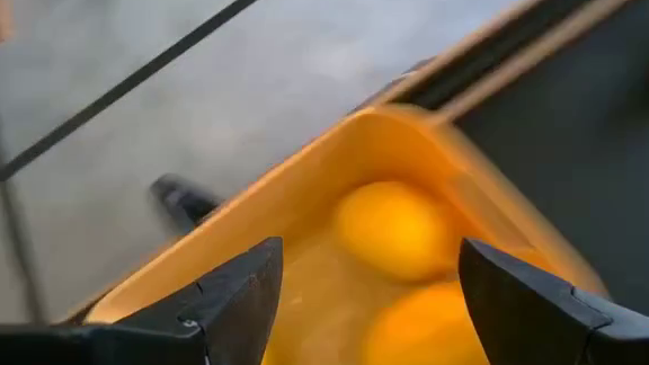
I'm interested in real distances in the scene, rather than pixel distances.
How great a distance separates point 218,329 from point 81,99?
1.828m

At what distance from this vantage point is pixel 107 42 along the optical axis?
1631 millimetres

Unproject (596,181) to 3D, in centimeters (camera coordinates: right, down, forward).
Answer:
(16.9, 0.0, 21.6)

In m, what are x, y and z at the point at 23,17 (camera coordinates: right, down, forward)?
(-1.472, -0.806, 1.859)

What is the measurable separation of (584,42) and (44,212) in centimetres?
169.5

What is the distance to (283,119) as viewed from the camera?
1.228 metres

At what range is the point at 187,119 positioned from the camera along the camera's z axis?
4.407 ft

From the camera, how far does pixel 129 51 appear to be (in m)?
1.573

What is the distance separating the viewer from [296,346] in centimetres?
20.8

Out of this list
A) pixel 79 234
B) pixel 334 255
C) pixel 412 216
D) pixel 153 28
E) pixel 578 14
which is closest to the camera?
pixel 412 216

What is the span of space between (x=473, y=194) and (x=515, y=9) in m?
0.169

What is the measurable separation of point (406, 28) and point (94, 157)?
1.237m

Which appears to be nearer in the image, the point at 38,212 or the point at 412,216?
the point at 412,216

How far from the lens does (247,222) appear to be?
0.651 ft

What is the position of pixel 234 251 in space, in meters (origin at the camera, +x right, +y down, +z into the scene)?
(-0.051, 0.040, 0.209)

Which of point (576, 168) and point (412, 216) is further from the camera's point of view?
point (576, 168)

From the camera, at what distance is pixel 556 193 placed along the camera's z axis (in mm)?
220

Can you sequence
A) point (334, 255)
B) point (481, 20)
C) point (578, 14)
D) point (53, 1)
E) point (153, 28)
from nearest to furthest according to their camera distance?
1. point (334, 255)
2. point (578, 14)
3. point (481, 20)
4. point (153, 28)
5. point (53, 1)

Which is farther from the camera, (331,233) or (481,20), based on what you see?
(481,20)

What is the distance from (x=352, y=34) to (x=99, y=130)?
1034mm

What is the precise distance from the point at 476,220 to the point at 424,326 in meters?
0.057

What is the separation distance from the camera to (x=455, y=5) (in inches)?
47.12

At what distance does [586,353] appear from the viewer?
56mm
